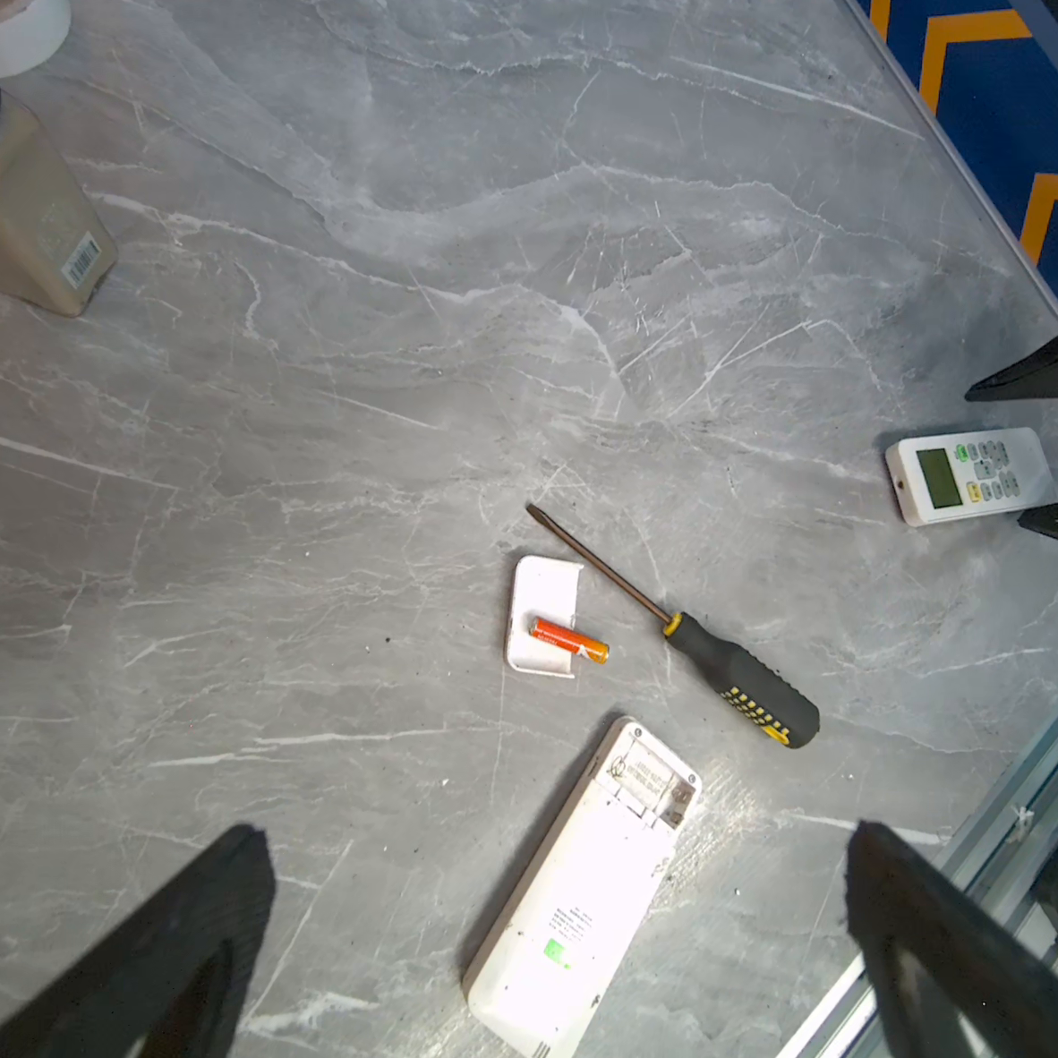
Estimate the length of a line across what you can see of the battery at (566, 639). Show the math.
True span ≈ 4.3 cm
Endpoints: (531, 625), (607, 656)
Apparent span = sqrt((607 - 531)^2 + (656 - 625)^2) = 82 px
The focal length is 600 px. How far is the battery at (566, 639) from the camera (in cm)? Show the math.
Depth = focal length * true span / apparent span = 600 * 4.3 / 82 = 31.5 cm
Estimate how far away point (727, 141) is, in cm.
43.8
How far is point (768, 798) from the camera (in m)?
0.334
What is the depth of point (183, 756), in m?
0.261
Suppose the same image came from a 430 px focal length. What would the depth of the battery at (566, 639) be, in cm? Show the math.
Depth = focal length * true span / apparent span = 430 * 4.3 / 82 = 22.5 cm
